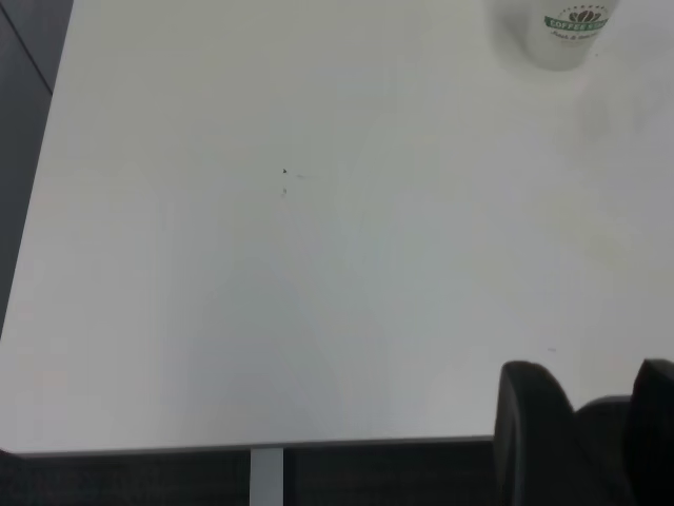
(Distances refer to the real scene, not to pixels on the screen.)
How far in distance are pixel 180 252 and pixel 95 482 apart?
881 millimetres

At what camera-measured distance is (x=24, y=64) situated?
0.886 metres

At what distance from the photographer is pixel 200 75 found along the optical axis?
2.043ft

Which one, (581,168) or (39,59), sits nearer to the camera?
(581,168)

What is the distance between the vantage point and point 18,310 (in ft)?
1.693

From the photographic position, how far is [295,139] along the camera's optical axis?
1.923ft

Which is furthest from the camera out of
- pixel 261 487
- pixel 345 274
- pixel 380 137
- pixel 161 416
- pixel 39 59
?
pixel 261 487

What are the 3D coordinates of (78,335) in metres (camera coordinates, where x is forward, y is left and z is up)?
(0.505, 0.206, -0.058)

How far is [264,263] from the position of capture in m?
0.530

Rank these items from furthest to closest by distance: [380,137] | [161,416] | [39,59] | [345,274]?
1. [39,59]
2. [380,137]
3. [345,274]
4. [161,416]

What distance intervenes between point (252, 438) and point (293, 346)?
2.91 inches

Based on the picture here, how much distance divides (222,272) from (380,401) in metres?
0.165

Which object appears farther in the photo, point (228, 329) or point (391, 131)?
point (391, 131)

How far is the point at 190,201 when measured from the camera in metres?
0.558

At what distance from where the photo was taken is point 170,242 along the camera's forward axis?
0.540 meters

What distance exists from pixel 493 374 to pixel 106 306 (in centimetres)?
30.5

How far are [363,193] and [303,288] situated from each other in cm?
10.3

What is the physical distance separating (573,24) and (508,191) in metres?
0.150

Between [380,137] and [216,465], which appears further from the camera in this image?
[216,465]

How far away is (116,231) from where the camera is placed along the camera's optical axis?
0.546 meters

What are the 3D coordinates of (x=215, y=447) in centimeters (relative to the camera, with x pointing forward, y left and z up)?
(46.6, 9.3, -13.4)

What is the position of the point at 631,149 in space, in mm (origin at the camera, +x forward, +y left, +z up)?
(574, -253, 98)

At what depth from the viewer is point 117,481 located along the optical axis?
48.39 inches
